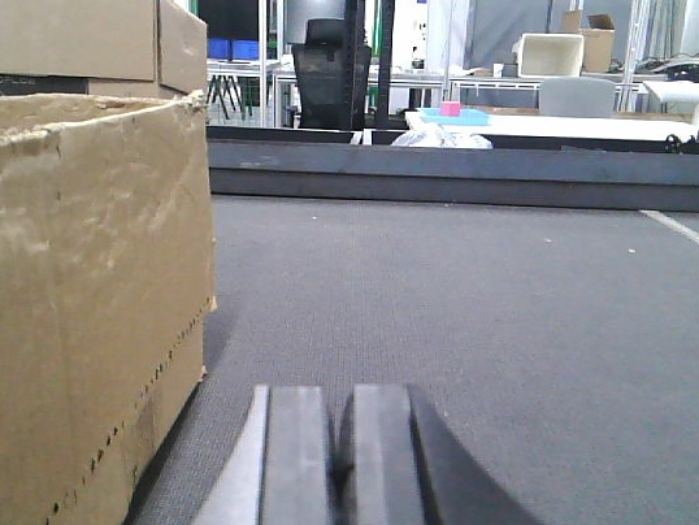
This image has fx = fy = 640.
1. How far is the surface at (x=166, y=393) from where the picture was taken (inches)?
That's 14.0 inches.
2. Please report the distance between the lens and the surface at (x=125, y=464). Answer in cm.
Roughly 30.4 centimetres from the viewpoint.
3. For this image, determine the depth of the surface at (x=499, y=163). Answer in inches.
38.5 inches.
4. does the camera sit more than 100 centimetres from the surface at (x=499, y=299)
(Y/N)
N.
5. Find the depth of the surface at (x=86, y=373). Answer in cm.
Depth: 25.0 centimetres.
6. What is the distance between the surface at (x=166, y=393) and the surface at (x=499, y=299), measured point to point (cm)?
About 36.0 centimetres.
